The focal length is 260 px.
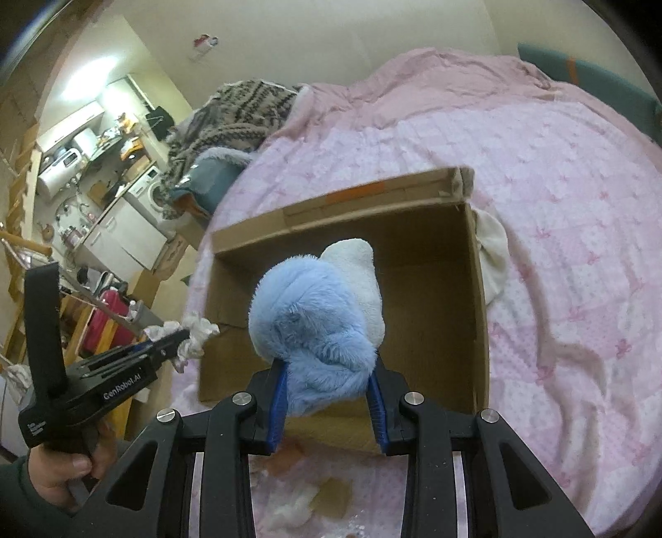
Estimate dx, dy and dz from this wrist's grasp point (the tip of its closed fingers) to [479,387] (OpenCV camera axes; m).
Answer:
(0.111, 0.038, 0.026)

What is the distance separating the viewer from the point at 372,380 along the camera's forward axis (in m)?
0.091

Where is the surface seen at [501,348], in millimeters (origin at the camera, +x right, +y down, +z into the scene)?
(189, 67, 227)

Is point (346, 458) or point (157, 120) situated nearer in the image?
point (346, 458)

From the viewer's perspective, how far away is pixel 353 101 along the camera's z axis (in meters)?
1.051

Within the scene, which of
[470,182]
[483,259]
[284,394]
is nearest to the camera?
[284,394]

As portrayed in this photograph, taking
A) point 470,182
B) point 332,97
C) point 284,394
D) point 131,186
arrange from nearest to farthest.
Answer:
1. point 284,394
2. point 470,182
3. point 332,97
4. point 131,186

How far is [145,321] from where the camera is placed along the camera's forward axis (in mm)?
1329

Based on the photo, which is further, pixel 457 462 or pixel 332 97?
pixel 332 97

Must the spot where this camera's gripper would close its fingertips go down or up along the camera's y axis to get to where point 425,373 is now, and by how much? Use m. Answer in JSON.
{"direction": "down", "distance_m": 0.052}

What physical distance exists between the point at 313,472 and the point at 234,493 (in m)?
0.245

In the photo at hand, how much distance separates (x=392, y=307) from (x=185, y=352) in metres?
0.213

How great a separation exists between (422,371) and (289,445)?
0.569 feet

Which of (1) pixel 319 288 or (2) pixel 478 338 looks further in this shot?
(2) pixel 478 338

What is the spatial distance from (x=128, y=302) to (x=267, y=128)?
1764mm

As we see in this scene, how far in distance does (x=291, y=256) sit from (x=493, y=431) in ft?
0.842

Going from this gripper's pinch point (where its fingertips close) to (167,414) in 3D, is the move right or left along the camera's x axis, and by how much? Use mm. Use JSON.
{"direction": "left", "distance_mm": 54}

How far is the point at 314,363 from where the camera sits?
0.098 metres

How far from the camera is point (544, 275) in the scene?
229mm

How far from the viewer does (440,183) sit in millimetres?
313

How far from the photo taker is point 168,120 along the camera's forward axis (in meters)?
2.165

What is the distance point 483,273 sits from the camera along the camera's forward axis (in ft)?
0.864

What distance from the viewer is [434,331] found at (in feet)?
0.807

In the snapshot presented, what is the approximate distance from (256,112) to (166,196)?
48.3cm

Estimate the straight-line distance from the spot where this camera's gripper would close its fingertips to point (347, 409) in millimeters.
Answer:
158

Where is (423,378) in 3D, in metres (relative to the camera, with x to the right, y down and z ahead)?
(0.096, 0.093, 0.236)

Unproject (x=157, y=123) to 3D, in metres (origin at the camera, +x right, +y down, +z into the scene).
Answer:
(-2.073, -1.979, 2.081)
